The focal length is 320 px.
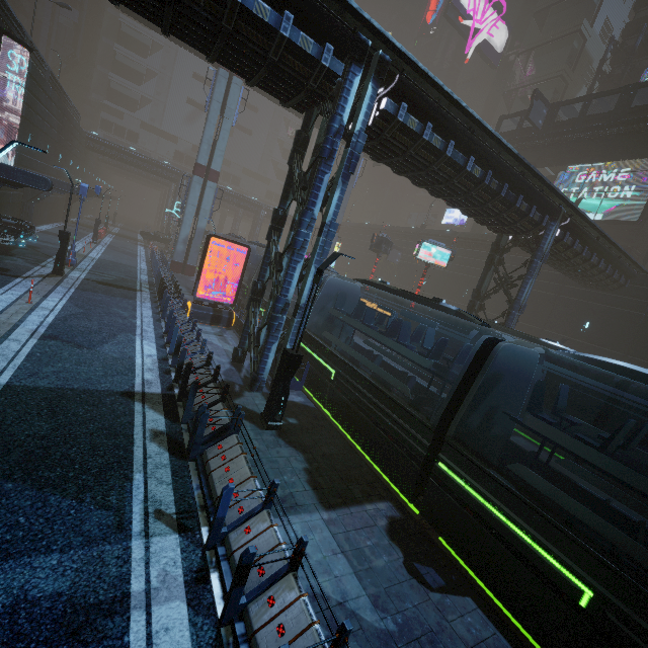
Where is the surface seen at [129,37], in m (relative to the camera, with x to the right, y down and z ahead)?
(-44.03, -64.61, 73.19)

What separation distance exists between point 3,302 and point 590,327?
120 feet

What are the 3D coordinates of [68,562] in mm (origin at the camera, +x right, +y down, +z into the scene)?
(-3705, 3455, 4695)

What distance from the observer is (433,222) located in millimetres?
61656

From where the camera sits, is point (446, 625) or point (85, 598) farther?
point (446, 625)

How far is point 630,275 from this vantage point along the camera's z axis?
23.7 m

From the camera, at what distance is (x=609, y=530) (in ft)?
17.5

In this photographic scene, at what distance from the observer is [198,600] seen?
4.76 m

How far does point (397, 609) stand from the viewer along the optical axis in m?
5.62

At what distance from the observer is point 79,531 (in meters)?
5.17

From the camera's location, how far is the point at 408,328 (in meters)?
10.6

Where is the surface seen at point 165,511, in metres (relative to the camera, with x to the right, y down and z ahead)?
(-2.93, 3.48, 6.00)

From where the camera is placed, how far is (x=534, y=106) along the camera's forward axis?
3102cm

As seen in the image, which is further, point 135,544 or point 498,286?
point 498,286

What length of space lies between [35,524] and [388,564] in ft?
20.2

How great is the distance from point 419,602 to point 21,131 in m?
34.7

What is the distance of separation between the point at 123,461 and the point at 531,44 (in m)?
74.7

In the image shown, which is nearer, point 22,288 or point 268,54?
point 268,54

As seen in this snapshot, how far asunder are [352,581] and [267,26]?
13.2 m

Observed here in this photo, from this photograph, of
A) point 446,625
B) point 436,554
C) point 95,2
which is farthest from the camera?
point 95,2

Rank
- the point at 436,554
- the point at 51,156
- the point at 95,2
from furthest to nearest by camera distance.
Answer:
the point at 95,2
the point at 51,156
the point at 436,554

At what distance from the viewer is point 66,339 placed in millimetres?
11195

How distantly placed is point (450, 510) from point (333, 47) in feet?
42.6
